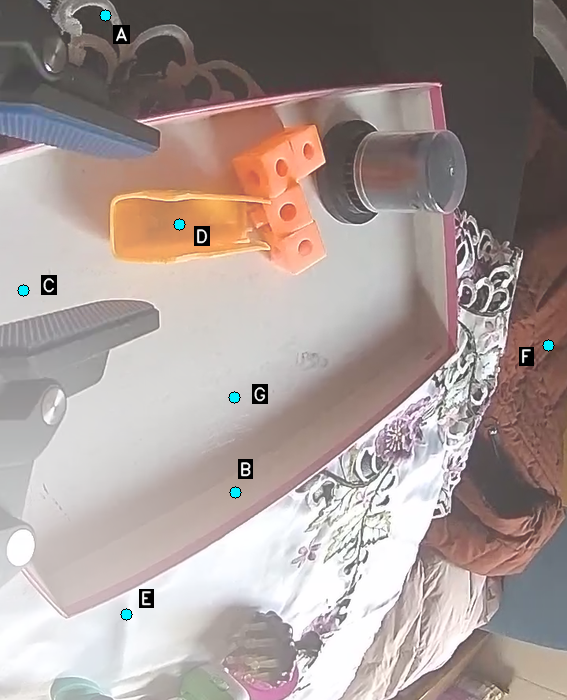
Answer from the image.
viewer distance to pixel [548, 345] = 27.0 inches
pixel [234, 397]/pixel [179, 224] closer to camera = pixel [179, 224]
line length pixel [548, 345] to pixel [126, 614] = 26.9 inches
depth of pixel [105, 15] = 5.7 inches
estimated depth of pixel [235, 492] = 9.8 inches
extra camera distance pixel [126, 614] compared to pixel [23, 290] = 3.5 inches
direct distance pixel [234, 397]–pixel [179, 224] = 3.8 inches
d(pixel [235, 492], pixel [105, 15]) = 9.1 inches
